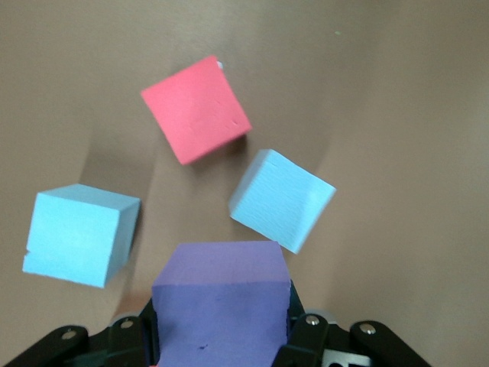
A grasp on the red block located at <195, 108> requires a jaw opening of about 2.3 inches.
In the real scene, the purple block located at <220, 306> and the red block located at <195, 108> are separated by 5.6 inches, point to point.
In this image, the depth of the purple block located at <220, 306> is roughly 4.9 inches.
